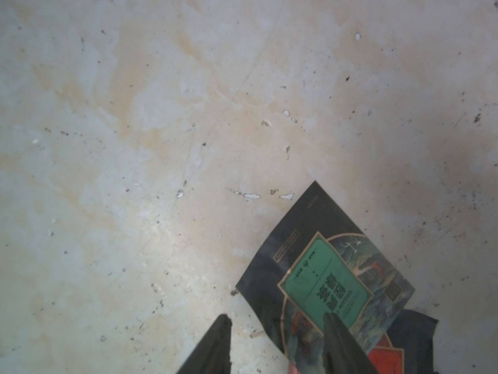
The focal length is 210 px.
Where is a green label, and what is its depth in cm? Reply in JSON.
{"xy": [321, 285], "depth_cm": 11.9}
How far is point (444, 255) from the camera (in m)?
0.128
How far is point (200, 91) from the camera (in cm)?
12.5
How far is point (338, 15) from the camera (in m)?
0.129
